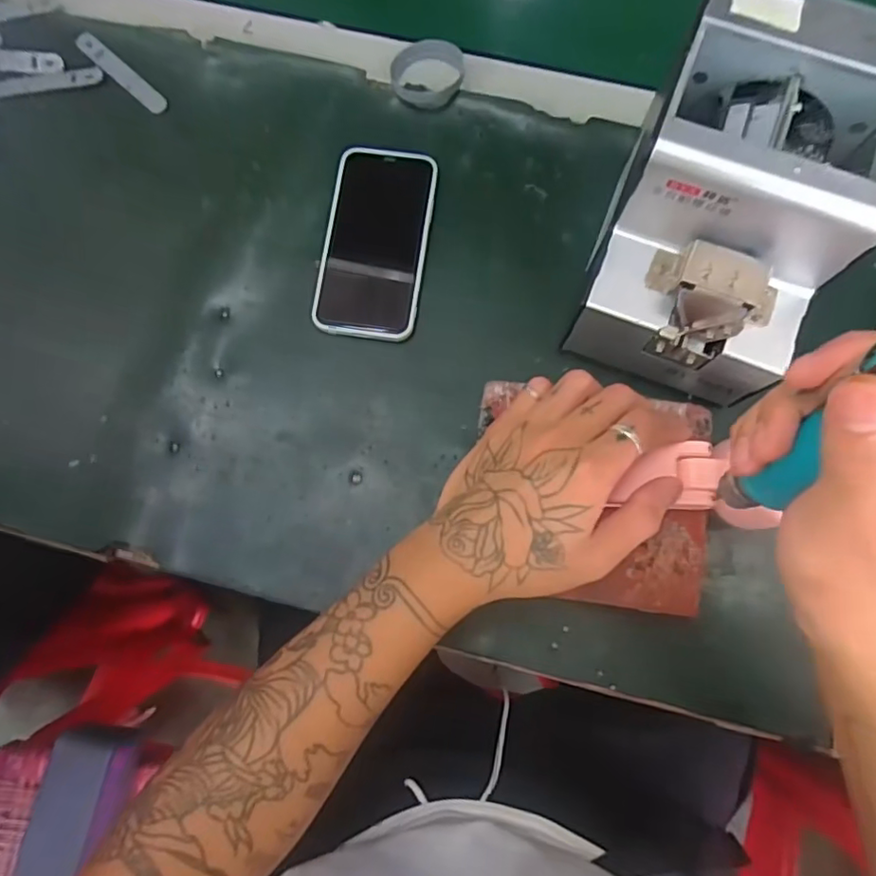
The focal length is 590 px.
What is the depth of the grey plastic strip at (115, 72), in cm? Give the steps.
Edge pixels: (78, 36), (165, 111)
Physical size across the line of sight: about 9.1 cm
Apparent size = sqrt((165 - 78)^2 + (111 - 36)^2) = 115 px
Distance from the camera = focal length * physical size / apparent size = 590 * 9.1 / 115 = 46.7 cm
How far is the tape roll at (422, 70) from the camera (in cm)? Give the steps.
Edge pixels: (390, 74), (464, 74)
Physical size across the line of sight: about 5.8 cm
Apparent size = 464 - 390 = 74 px
Distance from the camera = focal length * physical size / apparent size = 590 * 5.8 / 74 = 46.2 cm
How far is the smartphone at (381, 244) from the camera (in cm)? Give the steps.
Edge pixels: (390, 150), (359, 338)
Physical size across the line of sight: about 14.0 cm
Apparent size = sqrt((390 - 359)^2 + (338 - 150)^2) = 191 px
Distance from the camera = focal length * physical size / apparent size = 590 * 14.0 / 191 = 43.2 cm
